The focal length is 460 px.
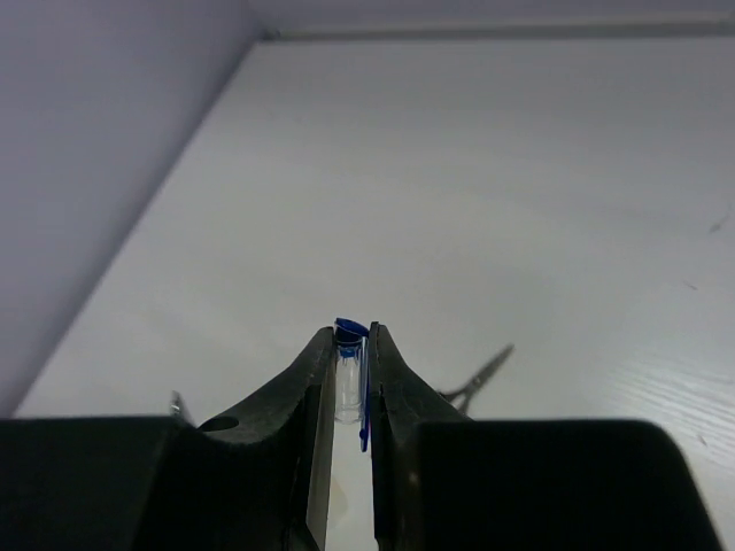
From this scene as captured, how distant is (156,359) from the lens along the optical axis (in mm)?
505

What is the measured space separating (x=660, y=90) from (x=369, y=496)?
0.429 m

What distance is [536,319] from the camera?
356mm

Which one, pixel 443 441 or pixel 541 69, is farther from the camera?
pixel 541 69

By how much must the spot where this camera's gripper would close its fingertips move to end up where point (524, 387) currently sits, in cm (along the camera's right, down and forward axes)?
(12.1, 6.2, 18.9)

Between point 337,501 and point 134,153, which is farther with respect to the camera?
point 134,153

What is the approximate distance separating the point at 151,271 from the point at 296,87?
1.033ft

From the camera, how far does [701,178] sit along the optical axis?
35.2 centimetres

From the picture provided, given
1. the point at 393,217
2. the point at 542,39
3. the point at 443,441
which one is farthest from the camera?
the point at 542,39

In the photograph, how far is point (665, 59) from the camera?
413 mm

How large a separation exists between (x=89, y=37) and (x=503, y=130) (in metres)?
0.512

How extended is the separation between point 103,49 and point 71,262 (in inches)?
10.94

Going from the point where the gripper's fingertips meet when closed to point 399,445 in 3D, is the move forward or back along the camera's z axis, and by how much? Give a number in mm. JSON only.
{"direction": "back", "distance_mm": 108}

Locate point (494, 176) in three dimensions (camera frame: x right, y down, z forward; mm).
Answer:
(119, -98, 432)

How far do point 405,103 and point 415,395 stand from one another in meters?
0.491

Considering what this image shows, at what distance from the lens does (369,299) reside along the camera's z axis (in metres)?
0.427

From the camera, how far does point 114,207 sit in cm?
63.0

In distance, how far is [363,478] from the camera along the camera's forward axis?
0.357 m

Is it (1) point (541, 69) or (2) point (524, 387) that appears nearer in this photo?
(2) point (524, 387)

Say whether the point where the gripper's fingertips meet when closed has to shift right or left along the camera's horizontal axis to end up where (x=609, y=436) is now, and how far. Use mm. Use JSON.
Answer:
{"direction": "right", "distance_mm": 23}

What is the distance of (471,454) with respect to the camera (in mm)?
32

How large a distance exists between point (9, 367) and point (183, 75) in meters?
0.462

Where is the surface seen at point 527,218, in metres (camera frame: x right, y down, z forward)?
(0.139, -0.053, 0.398)

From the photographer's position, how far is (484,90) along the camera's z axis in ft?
1.593

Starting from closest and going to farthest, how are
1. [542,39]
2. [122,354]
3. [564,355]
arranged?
1. [564,355]
2. [542,39]
3. [122,354]

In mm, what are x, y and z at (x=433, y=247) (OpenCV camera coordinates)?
(59, -29, 424)

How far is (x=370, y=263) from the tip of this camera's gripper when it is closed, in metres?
0.298
